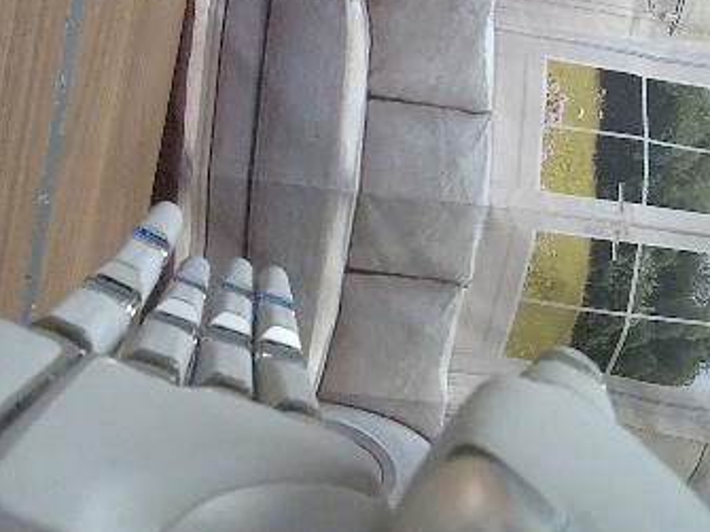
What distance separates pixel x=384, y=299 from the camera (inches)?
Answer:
Estimated at 22.9 in.
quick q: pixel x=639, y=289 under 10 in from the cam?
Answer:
no
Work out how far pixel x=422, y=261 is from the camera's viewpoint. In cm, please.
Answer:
Maybe 57.4 cm.
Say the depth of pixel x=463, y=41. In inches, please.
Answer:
Around 22.8 in.
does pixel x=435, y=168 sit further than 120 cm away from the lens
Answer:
no
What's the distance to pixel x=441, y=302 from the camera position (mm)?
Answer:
Looks like 588 mm.
